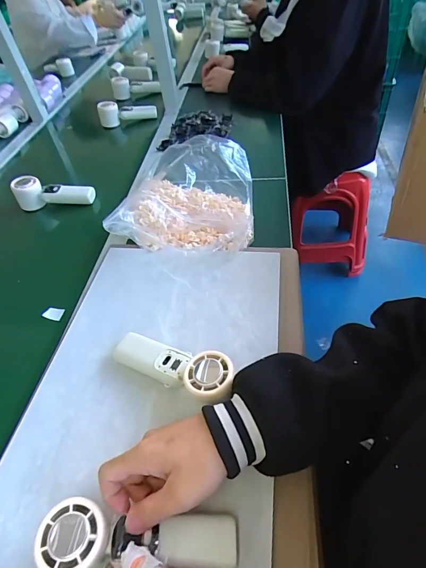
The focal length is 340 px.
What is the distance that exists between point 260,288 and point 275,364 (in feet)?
0.626

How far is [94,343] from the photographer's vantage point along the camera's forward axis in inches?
18.38

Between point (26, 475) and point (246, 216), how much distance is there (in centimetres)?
48.3

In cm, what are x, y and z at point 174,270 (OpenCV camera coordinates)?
(-6.2, -2.1, 54.3)

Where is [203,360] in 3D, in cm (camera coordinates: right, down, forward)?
(-1.0, 8.5, 37.8)

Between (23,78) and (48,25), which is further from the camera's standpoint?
(48,25)

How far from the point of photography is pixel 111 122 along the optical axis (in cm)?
100.3

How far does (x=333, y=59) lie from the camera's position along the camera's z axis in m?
0.872

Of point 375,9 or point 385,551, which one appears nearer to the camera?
point 385,551

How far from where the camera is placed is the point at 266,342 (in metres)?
0.445

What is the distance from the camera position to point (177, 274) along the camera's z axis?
54.0 cm

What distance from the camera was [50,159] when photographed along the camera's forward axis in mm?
1218

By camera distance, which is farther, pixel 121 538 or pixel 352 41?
pixel 352 41

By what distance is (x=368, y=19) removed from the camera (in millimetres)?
809

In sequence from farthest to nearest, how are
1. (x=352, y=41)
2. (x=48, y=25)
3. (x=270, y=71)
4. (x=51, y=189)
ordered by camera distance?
(x=48, y=25), (x=270, y=71), (x=352, y=41), (x=51, y=189)

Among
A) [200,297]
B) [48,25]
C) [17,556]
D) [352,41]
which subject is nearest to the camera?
[17,556]

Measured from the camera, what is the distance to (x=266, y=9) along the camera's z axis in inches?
56.96

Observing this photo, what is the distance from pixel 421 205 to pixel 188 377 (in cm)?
36.7

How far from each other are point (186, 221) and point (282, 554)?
47.1 centimetres

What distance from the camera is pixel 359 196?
1.226m

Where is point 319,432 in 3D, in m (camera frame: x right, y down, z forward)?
(0.095, 0.133, 0.304)

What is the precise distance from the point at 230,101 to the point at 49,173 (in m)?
0.705

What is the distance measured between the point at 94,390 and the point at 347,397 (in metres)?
0.293
